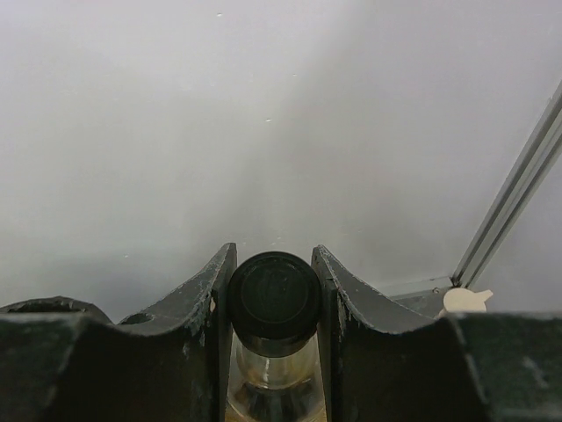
Query: Quick one: pixel x=509, y=184 nearer the lens than the black cap at x=274, y=298? Reply YES or NO.
Result: NO.
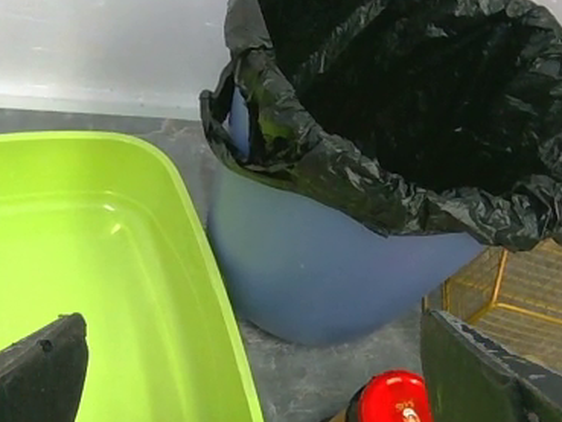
Query: Quick one: pixel x=236, y=242 nearer the lens than pixel x=306, y=148? Reply YES or NO.
Result: NO.
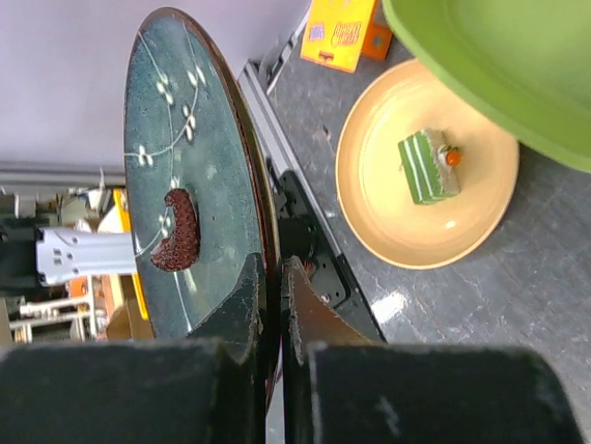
Query: Quick one: the green scrap at x=427, y=164 nearer the lens than the plate at x=184, y=172? Reply YES or NO.
Result: NO.
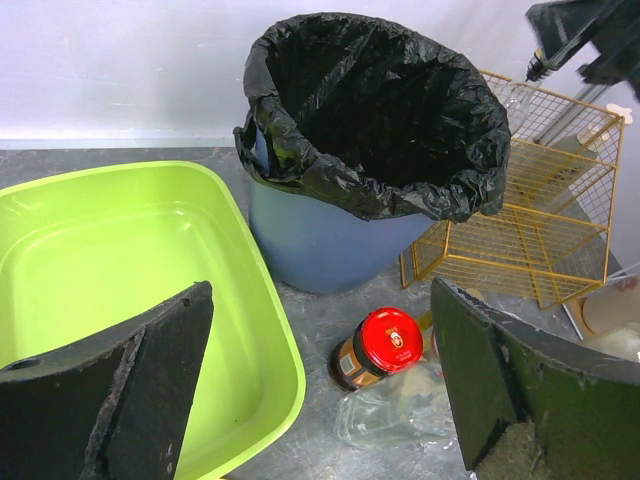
Query: Quick one: the red-lidded jar at x=385, y=345 nearer the lens than pixel x=139, y=54? Reply YES or NO.
Result: YES.
